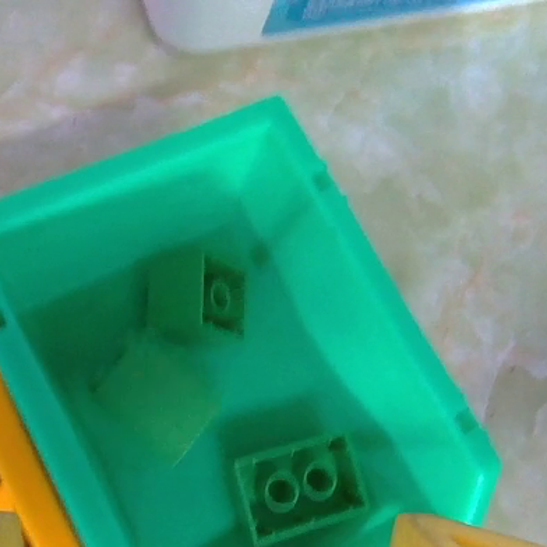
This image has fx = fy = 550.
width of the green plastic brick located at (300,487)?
roughly 3.3 cm
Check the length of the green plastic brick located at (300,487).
4.8 cm end to end.
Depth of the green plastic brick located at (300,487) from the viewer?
21.3 cm.
